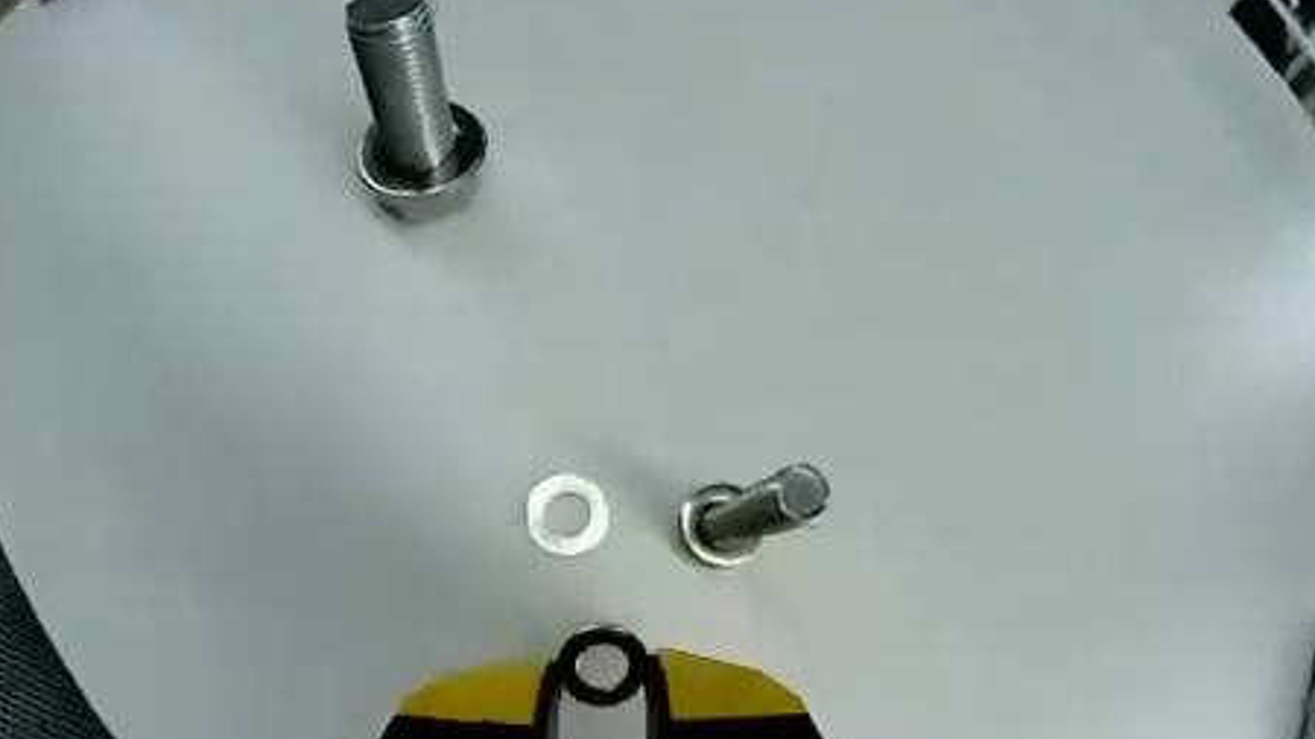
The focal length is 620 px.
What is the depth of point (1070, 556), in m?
0.142
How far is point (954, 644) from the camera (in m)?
0.135
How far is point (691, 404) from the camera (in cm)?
15.4
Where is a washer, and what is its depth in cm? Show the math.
Location: (565, 486)
Edges: (527, 515), (609, 515)
Span in pixels = 609 - 527 = 82 px
Real span ≈ 1.9 cm
Depth = focal length · real span / span in pixels = 620 · 1.9 / 82 = 14.4 cm
